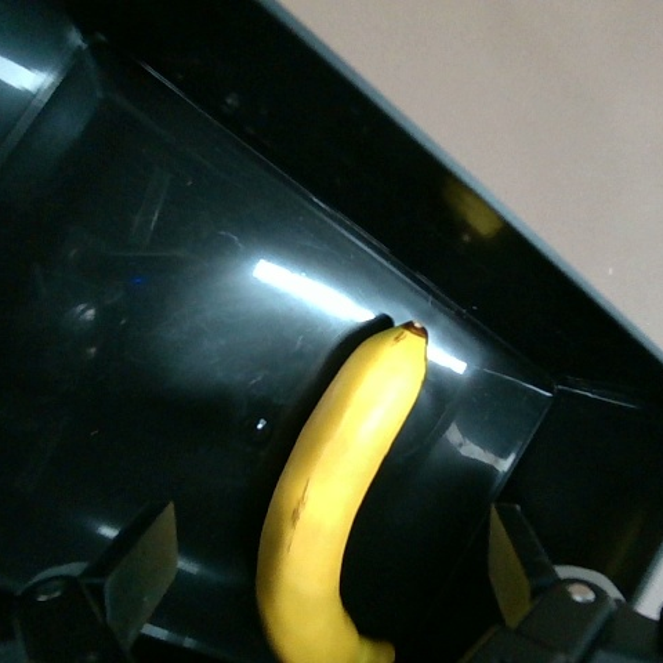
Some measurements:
| the banana at 336,484 forward offset from the jaw tips along the gripper's pointing direction (cm) | 7 |
